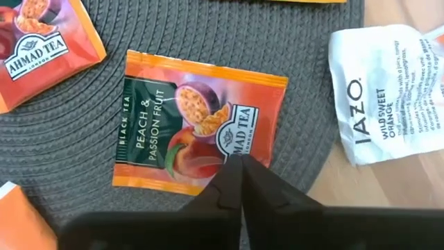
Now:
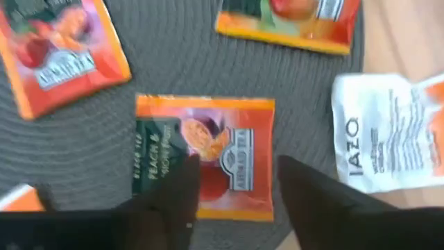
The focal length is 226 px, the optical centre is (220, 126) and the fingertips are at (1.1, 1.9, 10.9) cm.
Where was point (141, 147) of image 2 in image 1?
[129, 111]
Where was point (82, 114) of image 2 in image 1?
[60, 102]
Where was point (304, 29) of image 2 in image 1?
out of view
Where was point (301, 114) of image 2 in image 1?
[298, 78]
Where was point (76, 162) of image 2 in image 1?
[60, 154]
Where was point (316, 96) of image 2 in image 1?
[312, 56]
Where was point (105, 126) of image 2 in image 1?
[85, 113]
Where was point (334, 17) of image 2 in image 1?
out of view
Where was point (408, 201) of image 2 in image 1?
[424, 167]
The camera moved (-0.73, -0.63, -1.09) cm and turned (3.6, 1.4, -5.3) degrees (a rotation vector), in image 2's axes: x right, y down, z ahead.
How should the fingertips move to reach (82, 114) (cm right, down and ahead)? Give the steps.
Same point in image 1: (60, 102)
Lens distortion: small
Without the rotation = (60, 102) rotated by (-3.6, -1.4, 5.3) degrees = (55, 101)
Parallax in x = 55 - 82 = -27 px
Pixels from centre = 55 - 220 = -165 px
Depth = (focal length · move right - pixels from centre · move ahead) / parallax = (226 · (-0.73) - (-165) · (-1.09)) / (-27) = (-164.98 - 179.85) / (-27) = -344.83 / (-27) = 12.8 cm
Right of the camera = (x - centre x) · depth / focal length = (82 - 220) · 12.8 / 226 = -7.8 cm
Down from the camera = (y - centre y) · depth / focal length = (114 - 126) · 12.8 / 226 = -0.7 cm
From the fingertips = (right, down, depth) - fingertips = (-7.8, -0.7, 12.8) - (1.1, 1.9, 10.9) = (-8.9, -2.6, 1.9) cm
Between the fingers? no
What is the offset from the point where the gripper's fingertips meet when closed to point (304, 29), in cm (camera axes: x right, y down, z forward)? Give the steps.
Same point in image 1: out of view, so can't triangulate
Depth ≈ 12.1 cm
Right of the camera = (x - centre x) · depth / focal length = (304 - 220) · 12.1 / 226 = 4.5 cm
Down from the camera = (y - centre y) · depth / focal length = (29 - 126) · 12.1 / 226 = -5.2 cm
From the fingertips = (right, down, depth) - fingertips = (4.5, -5.2, 12.1) - (1.1, 1.9, 10.9) = (3.4, -7.1, 1.2) cm
Between the fingers? no
